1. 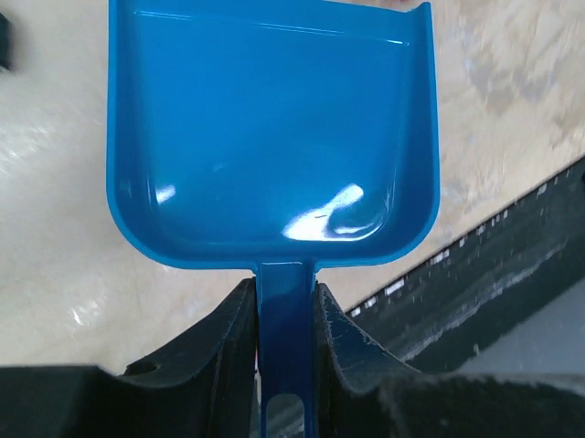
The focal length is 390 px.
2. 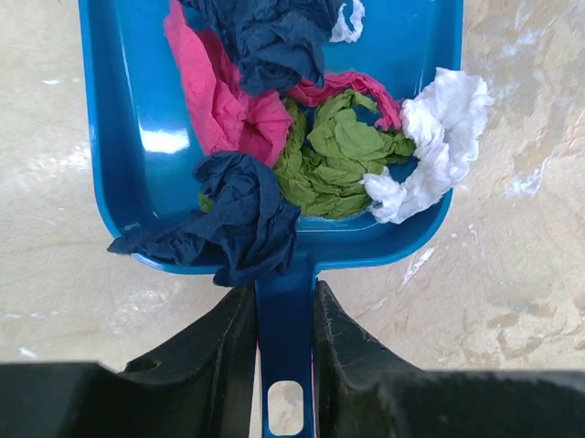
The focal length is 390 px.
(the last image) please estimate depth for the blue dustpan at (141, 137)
About 0.14 m.
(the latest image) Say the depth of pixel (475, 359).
About 0.22 m.
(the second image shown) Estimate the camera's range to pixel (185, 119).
About 0.14 m.
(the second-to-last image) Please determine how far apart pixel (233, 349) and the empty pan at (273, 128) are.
About 0.09 m.
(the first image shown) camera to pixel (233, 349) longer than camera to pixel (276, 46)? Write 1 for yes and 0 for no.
0
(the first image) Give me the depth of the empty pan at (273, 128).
About 0.15 m.
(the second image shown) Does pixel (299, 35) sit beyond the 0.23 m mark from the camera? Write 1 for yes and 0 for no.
0
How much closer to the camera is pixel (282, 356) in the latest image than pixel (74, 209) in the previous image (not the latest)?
0.10 m.
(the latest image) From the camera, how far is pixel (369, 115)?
About 0.14 m.
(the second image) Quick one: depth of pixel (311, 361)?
About 0.13 m.
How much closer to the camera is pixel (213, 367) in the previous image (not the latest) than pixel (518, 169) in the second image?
0.12 m.
